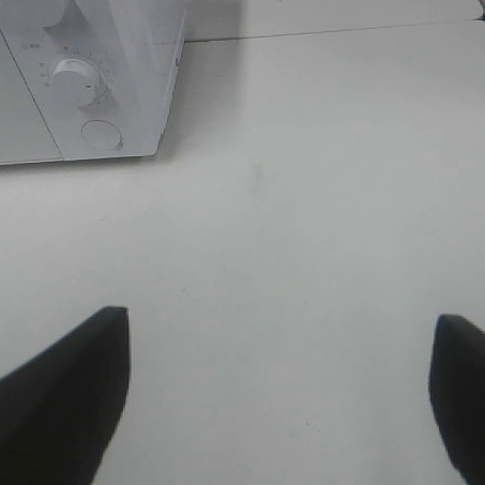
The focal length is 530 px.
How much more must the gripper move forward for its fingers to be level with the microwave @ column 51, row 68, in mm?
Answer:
Approximately 373 millimeters
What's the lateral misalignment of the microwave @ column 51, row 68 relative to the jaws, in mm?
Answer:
191 millimeters left
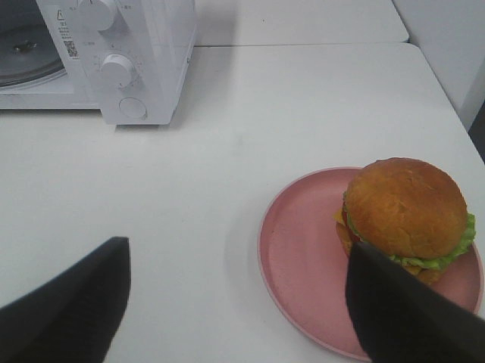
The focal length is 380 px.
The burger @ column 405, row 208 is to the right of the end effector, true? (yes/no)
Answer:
Yes
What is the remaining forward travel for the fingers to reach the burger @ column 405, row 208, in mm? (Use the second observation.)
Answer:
Approximately 170 millimeters
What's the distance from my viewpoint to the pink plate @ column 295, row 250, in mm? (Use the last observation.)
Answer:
Approximately 393 millimeters
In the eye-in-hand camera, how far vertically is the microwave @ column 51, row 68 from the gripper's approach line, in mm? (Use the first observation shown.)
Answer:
21 millimeters up
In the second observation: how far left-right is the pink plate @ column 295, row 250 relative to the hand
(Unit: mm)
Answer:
60 millimeters right
